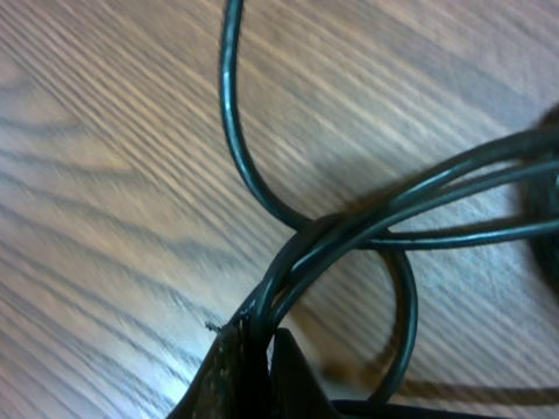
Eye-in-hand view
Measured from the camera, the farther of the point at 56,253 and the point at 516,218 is the point at 56,253.
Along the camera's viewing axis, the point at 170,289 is 0.129 meters out.
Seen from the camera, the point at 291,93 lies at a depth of 0.126 meters.
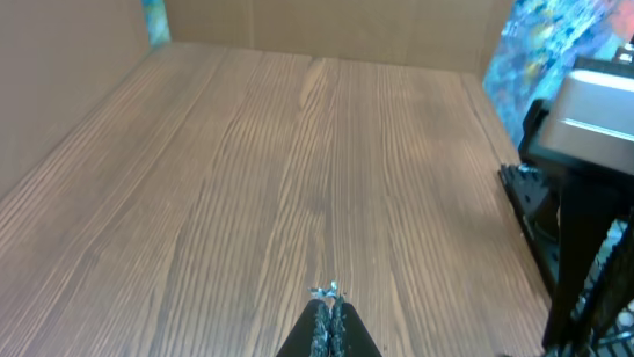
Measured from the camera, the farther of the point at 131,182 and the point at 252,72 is the point at 252,72.
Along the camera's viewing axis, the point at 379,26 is 0.894 meters out.
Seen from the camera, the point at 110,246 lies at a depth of 0.488 meters.
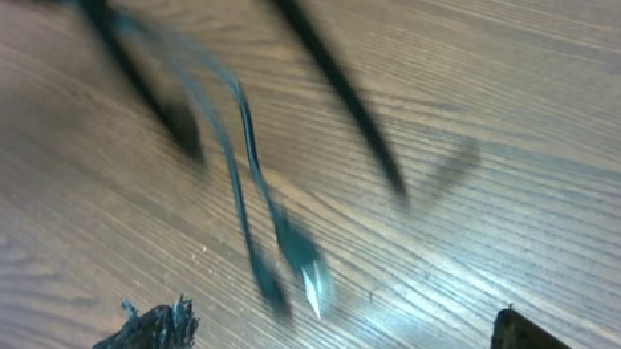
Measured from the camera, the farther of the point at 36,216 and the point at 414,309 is the point at 36,216.
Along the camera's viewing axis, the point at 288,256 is 0.348 meters out.
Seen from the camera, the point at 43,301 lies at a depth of 0.382 meters.
